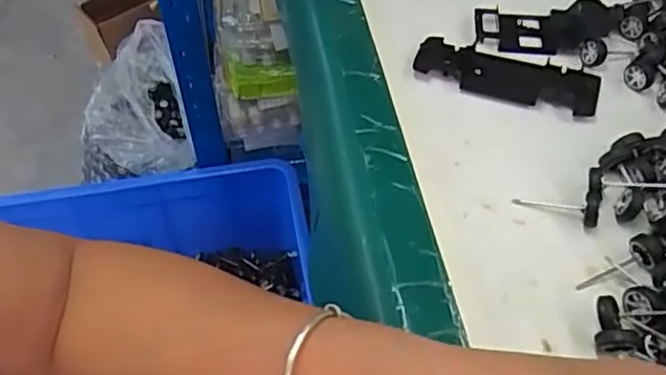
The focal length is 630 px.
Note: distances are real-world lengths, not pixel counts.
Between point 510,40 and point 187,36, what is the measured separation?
48.7cm

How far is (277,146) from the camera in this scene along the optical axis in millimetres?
1055

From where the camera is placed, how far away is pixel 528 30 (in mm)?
495

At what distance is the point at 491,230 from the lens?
386 mm

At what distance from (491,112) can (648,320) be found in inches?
6.49

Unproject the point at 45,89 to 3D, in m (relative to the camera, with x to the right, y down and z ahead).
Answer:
(-0.754, -0.255, 1.566)

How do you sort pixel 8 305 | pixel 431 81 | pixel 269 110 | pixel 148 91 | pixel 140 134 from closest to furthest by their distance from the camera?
1. pixel 8 305
2. pixel 431 81
3. pixel 269 110
4. pixel 140 134
5. pixel 148 91

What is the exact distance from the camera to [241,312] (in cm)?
29.6

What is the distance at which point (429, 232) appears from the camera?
38.5 cm

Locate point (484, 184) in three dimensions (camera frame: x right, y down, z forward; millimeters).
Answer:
(94, -3, 404)

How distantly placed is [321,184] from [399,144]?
56.9 centimetres

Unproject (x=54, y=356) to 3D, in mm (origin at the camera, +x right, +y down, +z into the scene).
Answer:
(-137, 83, 303)

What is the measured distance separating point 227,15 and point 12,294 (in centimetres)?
63.0

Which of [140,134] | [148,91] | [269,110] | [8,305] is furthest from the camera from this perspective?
[148,91]

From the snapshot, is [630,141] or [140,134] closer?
[630,141]

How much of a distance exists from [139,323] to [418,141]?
221 millimetres

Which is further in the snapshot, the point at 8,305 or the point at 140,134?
the point at 140,134

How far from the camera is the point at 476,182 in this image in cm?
40.5

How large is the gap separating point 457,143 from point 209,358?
22.2 centimetres

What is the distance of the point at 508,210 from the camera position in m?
0.39

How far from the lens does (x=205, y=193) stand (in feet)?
3.33

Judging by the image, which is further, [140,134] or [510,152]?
[140,134]

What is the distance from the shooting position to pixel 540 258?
374 mm
